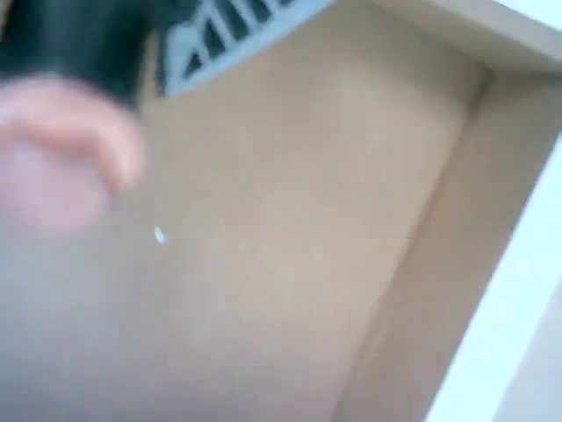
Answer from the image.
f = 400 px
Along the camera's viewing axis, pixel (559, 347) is 18.0 centimetres out.
